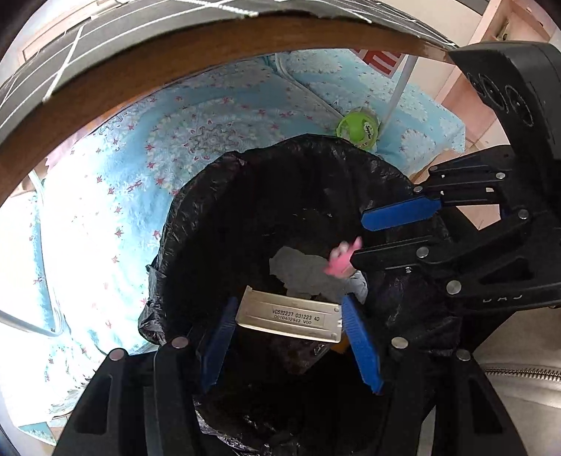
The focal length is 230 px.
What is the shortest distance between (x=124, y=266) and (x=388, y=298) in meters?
0.30

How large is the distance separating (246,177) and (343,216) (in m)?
0.09

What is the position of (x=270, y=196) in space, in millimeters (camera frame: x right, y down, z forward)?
(-8, -23, 166)

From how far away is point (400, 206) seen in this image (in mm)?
126

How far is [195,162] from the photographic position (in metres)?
0.30

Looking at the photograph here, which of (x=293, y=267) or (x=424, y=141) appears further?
(x=424, y=141)

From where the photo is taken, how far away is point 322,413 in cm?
12.0

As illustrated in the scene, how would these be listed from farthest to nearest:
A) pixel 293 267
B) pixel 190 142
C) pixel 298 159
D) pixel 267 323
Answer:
pixel 190 142, pixel 293 267, pixel 298 159, pixel 267 323

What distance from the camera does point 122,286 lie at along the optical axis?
0.23 meters

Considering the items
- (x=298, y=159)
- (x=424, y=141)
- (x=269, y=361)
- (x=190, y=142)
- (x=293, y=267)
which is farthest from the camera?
(x=424, y=141)

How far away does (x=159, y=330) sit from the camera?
91 mm

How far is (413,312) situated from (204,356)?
17.5 cm

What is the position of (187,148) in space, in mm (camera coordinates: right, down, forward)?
(-138, -119, 306)

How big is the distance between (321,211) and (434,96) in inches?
59.09

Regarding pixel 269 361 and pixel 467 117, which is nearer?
pixel 269 361

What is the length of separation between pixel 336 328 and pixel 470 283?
70 mm

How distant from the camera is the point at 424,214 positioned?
0.12 meters

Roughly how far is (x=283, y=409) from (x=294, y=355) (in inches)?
3.93

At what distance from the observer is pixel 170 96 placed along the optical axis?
35.1 cm

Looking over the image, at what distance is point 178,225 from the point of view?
0.12 meters

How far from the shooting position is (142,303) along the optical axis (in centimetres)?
22.5

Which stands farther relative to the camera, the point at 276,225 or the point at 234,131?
the point at 234,131

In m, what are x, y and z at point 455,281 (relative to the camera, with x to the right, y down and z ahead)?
(0.081, 0.024, 0.080)
